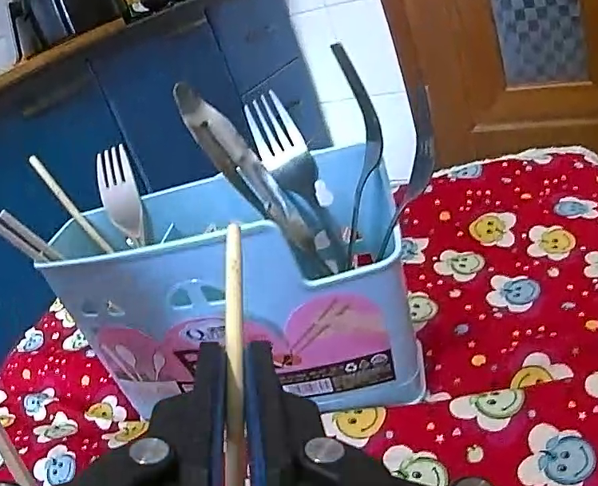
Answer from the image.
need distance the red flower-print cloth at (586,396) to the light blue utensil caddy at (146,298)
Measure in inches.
roughly 9.1 inches
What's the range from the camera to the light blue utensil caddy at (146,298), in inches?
roughly 9.2 inches
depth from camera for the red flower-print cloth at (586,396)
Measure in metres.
roughly 0.212 metres
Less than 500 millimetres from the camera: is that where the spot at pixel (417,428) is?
yep
